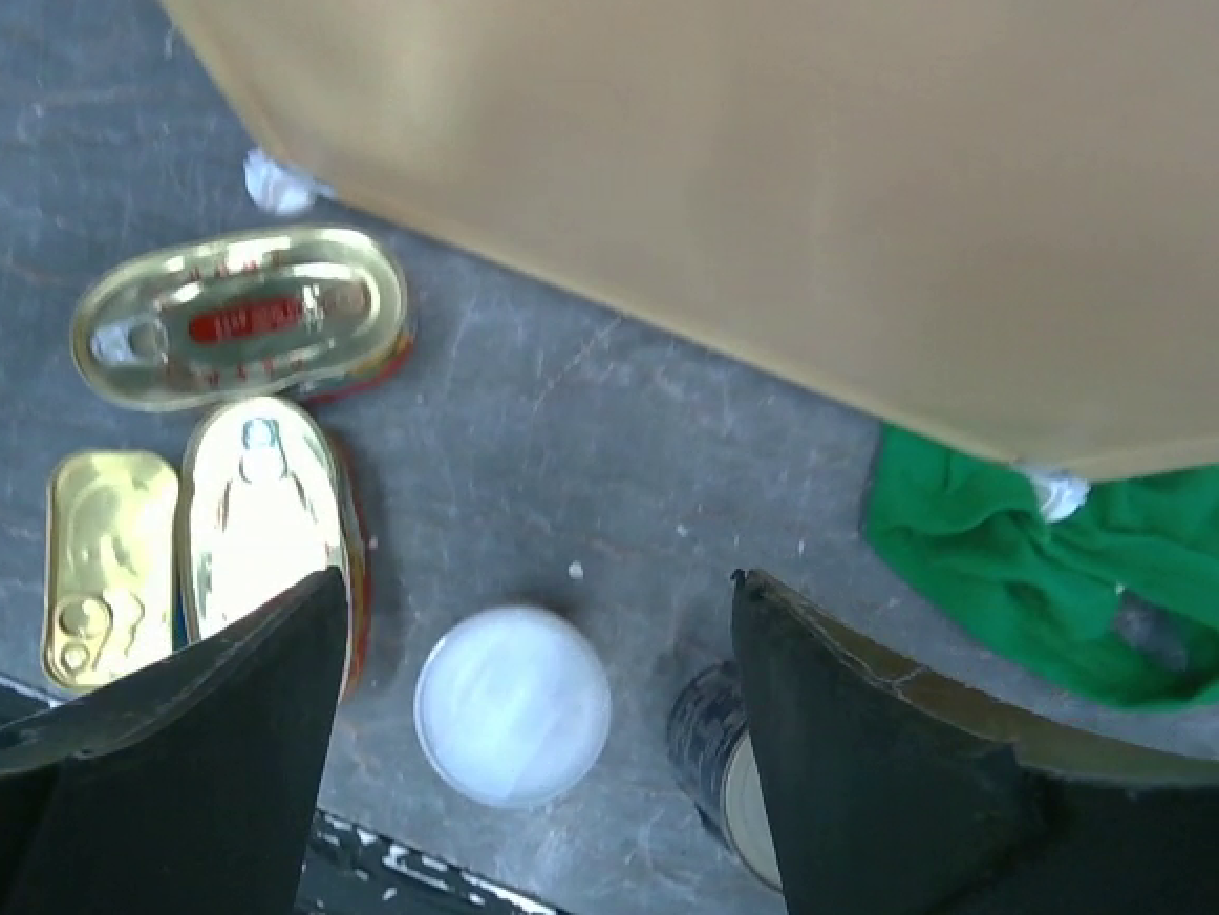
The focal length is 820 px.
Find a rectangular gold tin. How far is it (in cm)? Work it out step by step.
Location: (108, 567)
Opposite edges: (46, 568), (172, 575)
Size in pixels = √((172 − 46)² + (575 − 568)²) = 126 px
Actual size ≈ 5.2 cm
Depth = focal length × actual size / size in pixels = 820 × 5.2 / 126 = 33.8 cm
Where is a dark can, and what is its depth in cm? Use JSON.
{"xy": [726, 767], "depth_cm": 29.0}
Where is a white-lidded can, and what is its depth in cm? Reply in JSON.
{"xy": [512, 706], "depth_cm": 27.0}
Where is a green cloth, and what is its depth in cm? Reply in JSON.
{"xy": [1010, 567], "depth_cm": 37.0}
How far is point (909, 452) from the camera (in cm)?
39.6
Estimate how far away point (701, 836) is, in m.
0.391
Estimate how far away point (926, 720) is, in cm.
8.2
